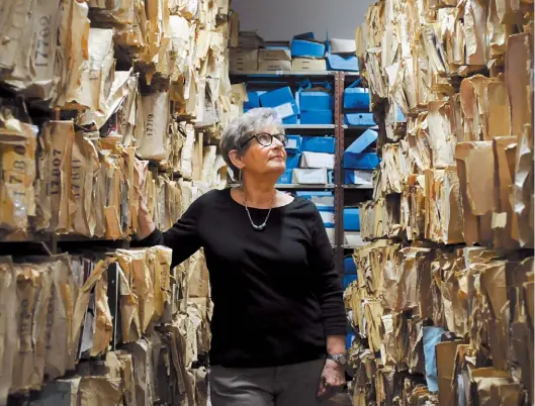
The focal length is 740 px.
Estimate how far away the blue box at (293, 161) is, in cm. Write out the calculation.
Endpoints: (293, 152), (293, 168)
Real size ~ 13.2 cm
Apparent size = 168 - 152 = 16 px
Distance = focal length * real size / apparent size = 740 * 13.2 / 16 = 610.5 cm
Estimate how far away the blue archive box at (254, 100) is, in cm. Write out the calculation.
Endpoints: (243, 109), (266, 91)
Real size ~ 24.8 cm
Apparent size = sqrt((266 - 243)**2 + (109 - 91)**2) = 29 px
Distance = focal length * real size / apparent size = 740 * 24.8 / 29 = 632.8 cm
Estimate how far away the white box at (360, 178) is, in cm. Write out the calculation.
Endpoints: (344, 176), (372, 178)
Real size ~ 23.3 cm
Apparent size = sqrt((372 - 344)**2 + (178 - 176)**2) = 28 px
Distance = focal length * real size / apparent size = 740 * 23.3 / 28 = 615.8 cm
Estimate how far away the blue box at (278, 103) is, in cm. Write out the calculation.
Endpoints: (277, 88), (289, 123)
Real size ~ 30.2 cm
Apparent size = sqrt((289 - 277)**2 + (123 - 88)**2) = 37 px
Distance = focal length * real size / apparent size = 740 * 30.2 / 37 = 604.0 cm
